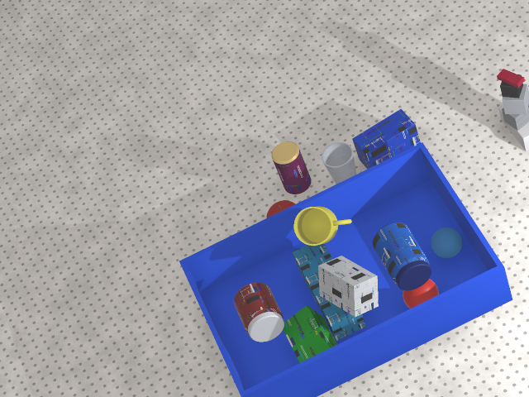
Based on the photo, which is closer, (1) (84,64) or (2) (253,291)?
(2) (253,291)

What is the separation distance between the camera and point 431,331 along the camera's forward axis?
3.229 meters

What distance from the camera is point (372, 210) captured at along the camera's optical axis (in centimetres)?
350.2

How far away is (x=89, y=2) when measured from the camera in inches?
165.71

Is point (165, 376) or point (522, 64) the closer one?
point (165, 376)

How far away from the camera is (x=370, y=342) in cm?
317.8

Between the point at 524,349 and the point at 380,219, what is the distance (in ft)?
1.591

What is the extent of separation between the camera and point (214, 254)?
3.418m

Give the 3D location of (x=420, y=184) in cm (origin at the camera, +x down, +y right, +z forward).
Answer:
(-3.3, 35.4, 350.9)

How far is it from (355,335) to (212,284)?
37.2 cm

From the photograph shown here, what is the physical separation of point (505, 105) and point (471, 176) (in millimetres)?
180

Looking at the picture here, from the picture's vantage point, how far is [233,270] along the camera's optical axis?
3480mm

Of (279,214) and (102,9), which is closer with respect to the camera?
(279,214)

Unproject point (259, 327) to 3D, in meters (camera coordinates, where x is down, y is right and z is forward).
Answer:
(0.272, -0.011, 3.248)

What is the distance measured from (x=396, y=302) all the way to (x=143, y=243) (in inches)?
25.66

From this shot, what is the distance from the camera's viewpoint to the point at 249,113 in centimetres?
379.4

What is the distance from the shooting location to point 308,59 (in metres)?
3.853
